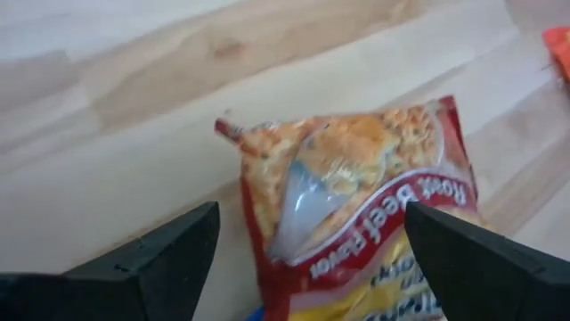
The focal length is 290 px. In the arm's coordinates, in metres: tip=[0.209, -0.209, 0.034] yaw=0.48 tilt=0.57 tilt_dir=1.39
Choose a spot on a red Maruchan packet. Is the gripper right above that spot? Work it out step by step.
Red Maruchan packet: pixel (353, 251)
Spot straight below the gripper: (314, 213)
Gap right in the image: about 0.008 m
Gap up in the image: about -0.012 m
Image right, in the arm's axes = (cos(yaw), sin(yaw)) = (cos(0.48), sin(0.48)) = (0.887, 0.462)
Image up, in the arm's axes = (-sin(yaw), cos(yaw)) = (-0.462, 0.887)
Move = gap right * image right + gap up * image up = 0.008 * (0.887, 0.462) + (-0.012) * (-0.462, 0.887) = (0.013, -0.007) m
Goal = tip + move = (0.209, -0.209) + (0.013, -0.007) = (0.222, -0.216) m
Length of the move = sqrt(0.013^2 + (-0.007)^2) = 0.015 m
Lined up (within 0.02 m)? 0.015 < 0.02, so yes
